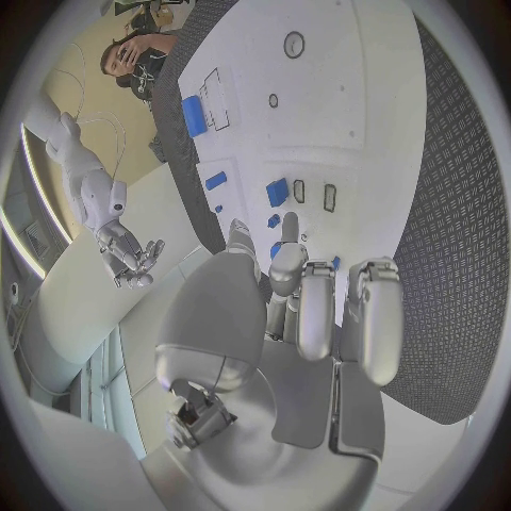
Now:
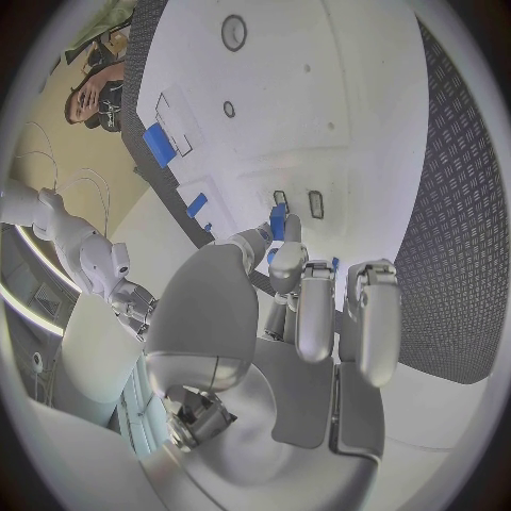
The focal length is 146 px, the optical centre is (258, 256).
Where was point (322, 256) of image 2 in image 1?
[323, 254]
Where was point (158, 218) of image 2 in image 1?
[162, 198]
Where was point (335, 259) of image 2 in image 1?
[337, 258]
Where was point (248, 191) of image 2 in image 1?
[270, 177]
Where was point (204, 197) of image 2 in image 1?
[224, 176]
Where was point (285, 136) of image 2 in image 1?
[315, 134]
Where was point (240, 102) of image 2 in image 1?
[284, 98]
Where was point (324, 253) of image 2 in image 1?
[327, 250]
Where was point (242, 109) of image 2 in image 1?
[284, 103]
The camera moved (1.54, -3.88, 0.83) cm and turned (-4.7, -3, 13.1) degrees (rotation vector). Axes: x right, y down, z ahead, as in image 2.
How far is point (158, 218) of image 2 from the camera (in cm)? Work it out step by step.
In image 1: (162, 198)
Lens distortion: too large to triangulate
Depth ≈ 122.3 cm
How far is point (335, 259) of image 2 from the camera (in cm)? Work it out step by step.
In image 1: (337, 258)
Lens distortion: too large to triangulate
Depth ≈ 15.3 cm
